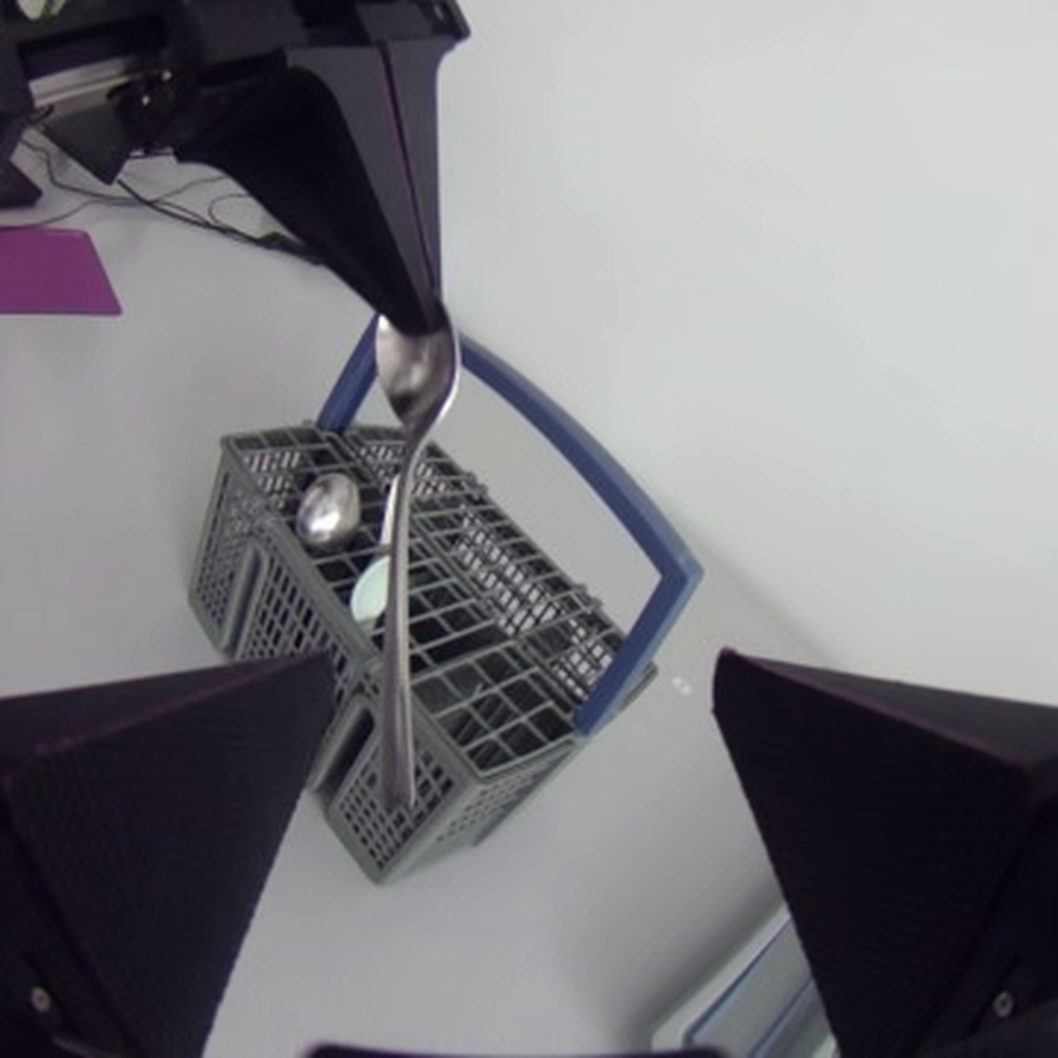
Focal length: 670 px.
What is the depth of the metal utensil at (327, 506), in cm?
29.9
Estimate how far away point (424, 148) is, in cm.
15.4
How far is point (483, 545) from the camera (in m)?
0.35
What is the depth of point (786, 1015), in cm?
30.3
